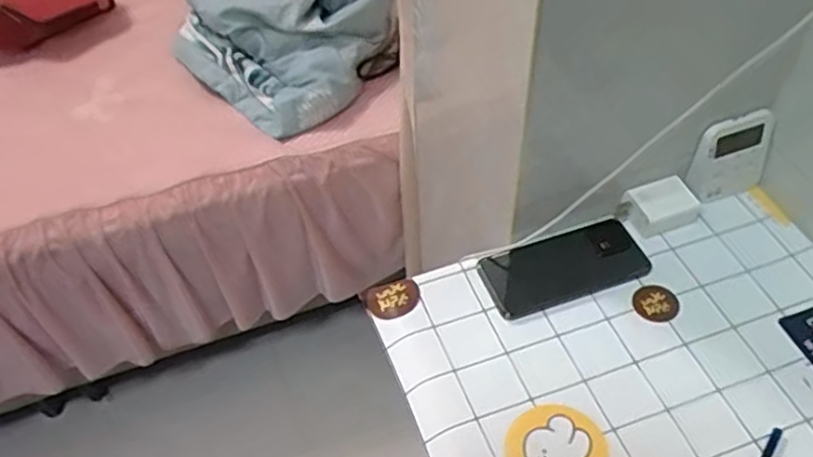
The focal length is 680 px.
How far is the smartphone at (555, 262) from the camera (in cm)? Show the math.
Opposite edges: (488, 292), (636, 243)
Real size parallel to the image plane ≈ 14.4 cm
Size in pixels = √((636 - 488)² + (292 - 243)²) = 156 px
Distance = focal length · real size / size in pixels = 680 · 14.4 / 156 = 62.8 cm
